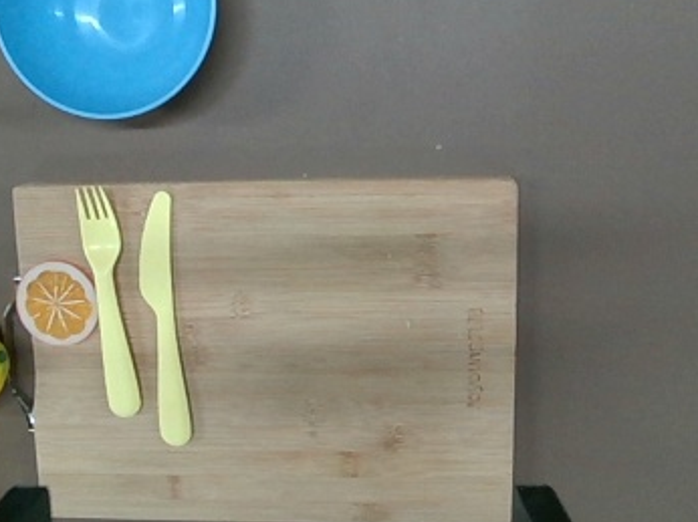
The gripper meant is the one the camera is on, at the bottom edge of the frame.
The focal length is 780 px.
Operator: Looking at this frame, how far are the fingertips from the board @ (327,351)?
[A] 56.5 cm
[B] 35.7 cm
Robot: [B]
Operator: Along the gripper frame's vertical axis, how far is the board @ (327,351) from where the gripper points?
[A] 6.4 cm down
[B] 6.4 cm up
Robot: [A]
